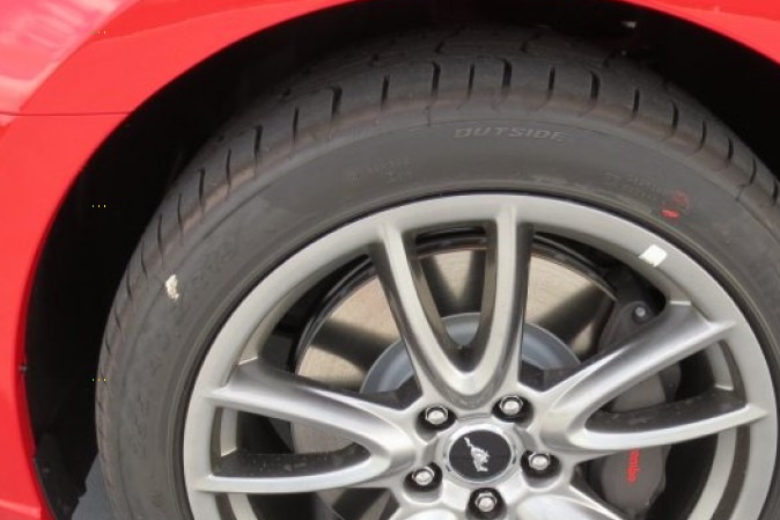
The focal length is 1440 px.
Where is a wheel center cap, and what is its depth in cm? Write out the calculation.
Position in the image: (480, 455)
Opposite edges: (446, 455), (514, 454)
Size in the image = √((514 - 446)² + (455 - 454)²) = 68 px
Real size ≈ 6.2 cm
Distance from the camera = focal length · real size / size in the image = 1440 · 6.2 / 68 = 131.3 cm
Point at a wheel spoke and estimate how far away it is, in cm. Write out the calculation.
Position in the image: (315, 412)
Opposite edges: (208, 398), (412, 444)
Size in the image = √((412 - 208)² + (444 - 398)²) = 209 px
Real size ≈ 18.5 cm
Distance from the camera = focal length · real size / size in the image = 1440 · 18.5 / 209 = 127.5 cm
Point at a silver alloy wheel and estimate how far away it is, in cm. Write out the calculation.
Position in the image: (476, 417)
Opposite edges: (188, 493), (775, 412)
Size in the image = √((775 - 188)² + (493 - 412)²) = 593 px
Real size ≈ 53.7 cm
Distance from the camera = focal length · real size / size in the image = 1440 · 53.7 / 593 = 130.4 cm
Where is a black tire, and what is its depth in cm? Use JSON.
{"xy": [464, 151], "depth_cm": 116.1}
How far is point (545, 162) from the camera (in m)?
1.167
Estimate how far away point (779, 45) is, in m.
1.121
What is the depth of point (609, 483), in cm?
143.2
